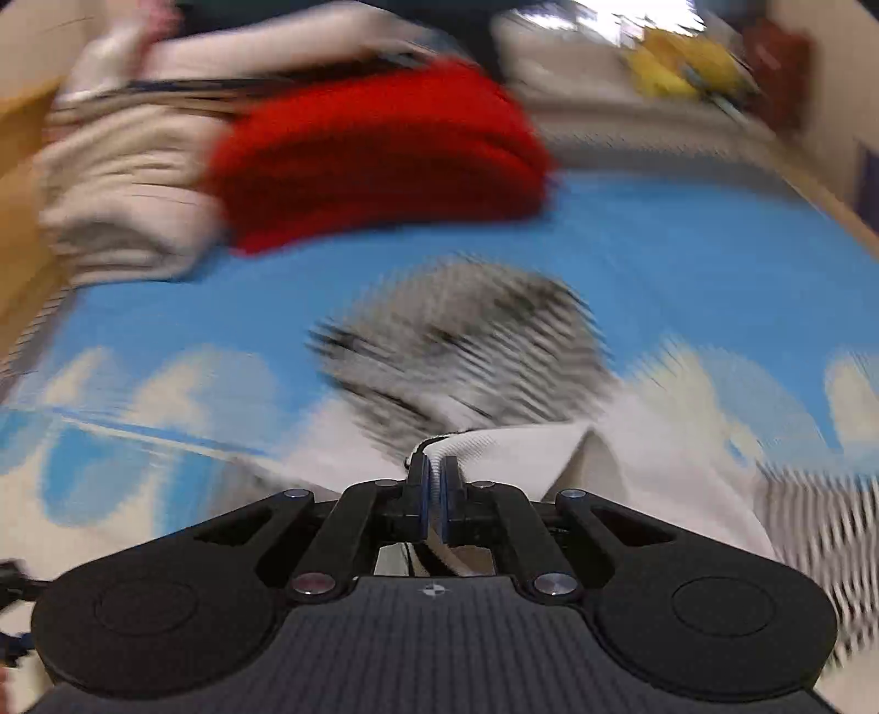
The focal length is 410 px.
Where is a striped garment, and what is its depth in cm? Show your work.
Pixel: (467, 352)
Edges: (330, 385), (592, 320)
Apparent span = √((592 − 330)² + (385 − 320)²) = 270 px
Physical span ≈ 28.7 cm
Distance from the camera = focal length × physical span ÷ apparent span = 410 × 28.7 ÷ 270 = 43.6 cm
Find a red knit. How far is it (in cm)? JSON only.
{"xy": [379, 160], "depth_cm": 54.1}
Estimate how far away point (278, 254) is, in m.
0.660
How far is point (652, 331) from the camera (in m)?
0.431
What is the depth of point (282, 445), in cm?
38.7
